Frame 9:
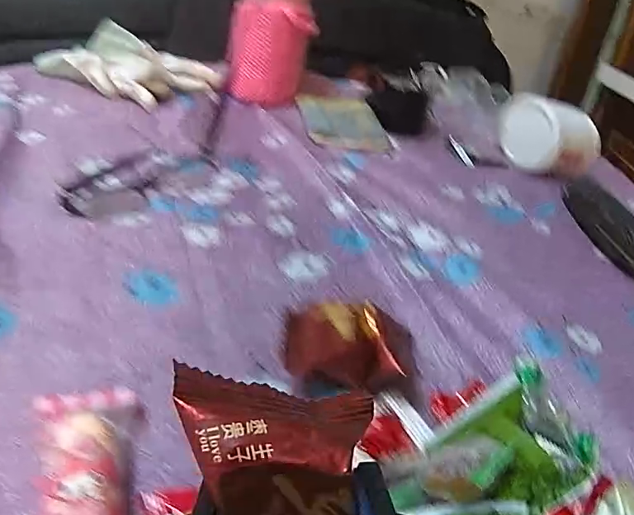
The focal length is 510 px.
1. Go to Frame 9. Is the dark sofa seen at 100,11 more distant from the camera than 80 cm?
yes
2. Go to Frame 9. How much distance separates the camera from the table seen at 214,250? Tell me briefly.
28.9 cm.
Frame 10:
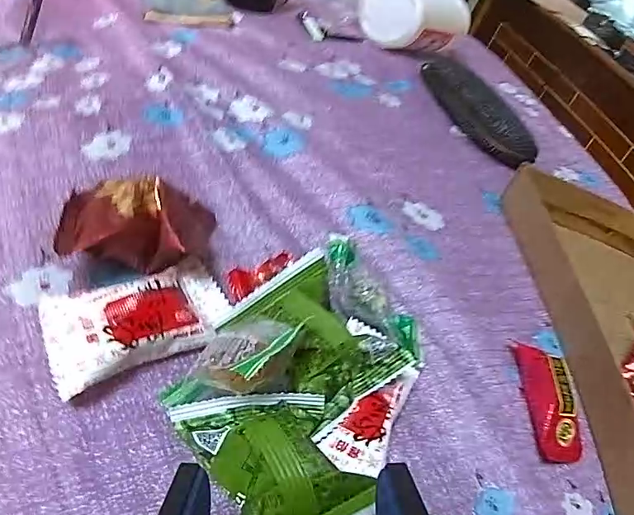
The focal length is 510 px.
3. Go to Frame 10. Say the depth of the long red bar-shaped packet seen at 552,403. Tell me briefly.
It's about 22.1 cm away.
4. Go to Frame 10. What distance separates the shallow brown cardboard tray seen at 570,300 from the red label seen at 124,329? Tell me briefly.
They're about 24.3 cm apart.
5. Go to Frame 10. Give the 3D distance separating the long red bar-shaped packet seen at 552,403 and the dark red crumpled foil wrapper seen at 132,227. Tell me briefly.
I'd say 20.6 cm.
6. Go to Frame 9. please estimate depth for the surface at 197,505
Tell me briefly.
It's about 9.0 cm away.
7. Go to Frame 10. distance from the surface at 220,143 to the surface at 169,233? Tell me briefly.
roughly 9.9 cm
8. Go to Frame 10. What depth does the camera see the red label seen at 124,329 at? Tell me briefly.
The red label seen at 124,329 sits about 16.3 cm away.
